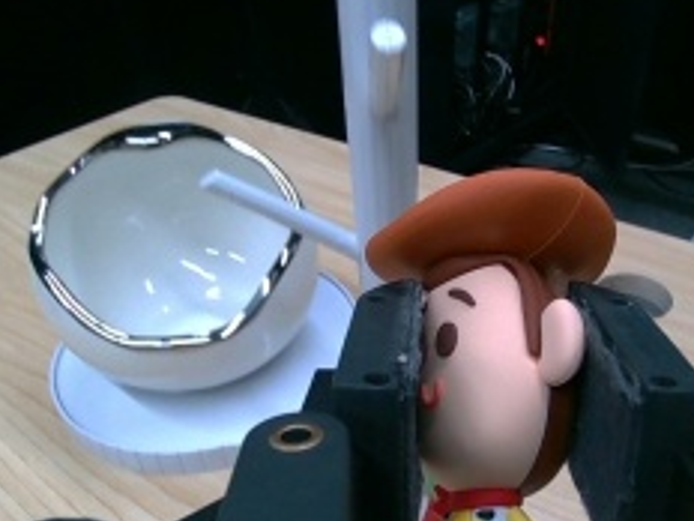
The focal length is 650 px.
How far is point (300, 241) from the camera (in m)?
0.30
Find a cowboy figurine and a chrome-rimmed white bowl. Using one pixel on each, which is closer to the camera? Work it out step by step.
Cowboy figurine: at (507, 235), depth ≈ 10.0 cm
Chrome-rimmed white bowl: at (172, 276), depth ≈ 36.1 cm
Depths: 10.0 < 36.1
Closer to the camera: cowboy figurine
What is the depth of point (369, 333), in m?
0.09
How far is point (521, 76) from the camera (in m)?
1.96
